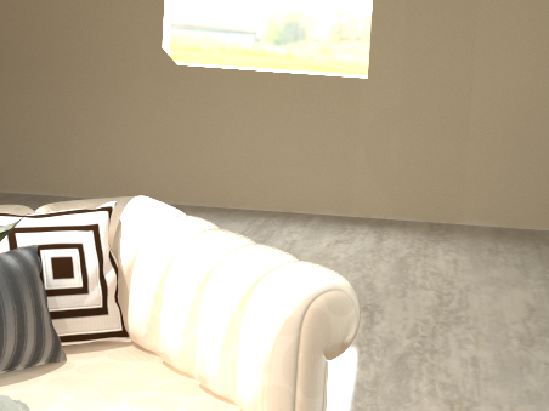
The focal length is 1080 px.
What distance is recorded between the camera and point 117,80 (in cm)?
471

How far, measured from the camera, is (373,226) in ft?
14.8

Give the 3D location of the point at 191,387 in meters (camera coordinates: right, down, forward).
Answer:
(-0.12, 0.26, 1.63)

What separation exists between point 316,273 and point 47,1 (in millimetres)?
3483

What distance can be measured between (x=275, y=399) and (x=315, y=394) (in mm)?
58

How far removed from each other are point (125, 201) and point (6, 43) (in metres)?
3.03

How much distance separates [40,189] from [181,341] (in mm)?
3296

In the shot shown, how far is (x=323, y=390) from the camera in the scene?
4.98ft

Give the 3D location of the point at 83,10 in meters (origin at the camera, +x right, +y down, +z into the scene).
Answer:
(-0.82, -0.84, 4.67)

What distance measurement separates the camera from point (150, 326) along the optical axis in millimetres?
1768

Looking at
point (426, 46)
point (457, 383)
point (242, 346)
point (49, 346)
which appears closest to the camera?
point (242, 346)

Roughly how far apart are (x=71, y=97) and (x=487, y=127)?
1806mm

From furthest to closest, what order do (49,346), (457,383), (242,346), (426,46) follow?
(426,46)
(457,383)
(49,346)
(242,346)

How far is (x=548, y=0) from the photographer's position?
442 cm

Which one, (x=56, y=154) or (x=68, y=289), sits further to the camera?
(x=56, y=154)

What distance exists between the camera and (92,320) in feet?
5.79

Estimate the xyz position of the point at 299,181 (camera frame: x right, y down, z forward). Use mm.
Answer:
(109, -106, 4693)

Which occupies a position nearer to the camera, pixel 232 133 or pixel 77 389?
pixel 77 389

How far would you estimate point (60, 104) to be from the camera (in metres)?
4.76

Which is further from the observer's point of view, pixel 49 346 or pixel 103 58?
pixel 103 58

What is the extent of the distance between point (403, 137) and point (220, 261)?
10.0 ft

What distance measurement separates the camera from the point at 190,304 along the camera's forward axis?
1663mm

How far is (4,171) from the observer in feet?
15.9
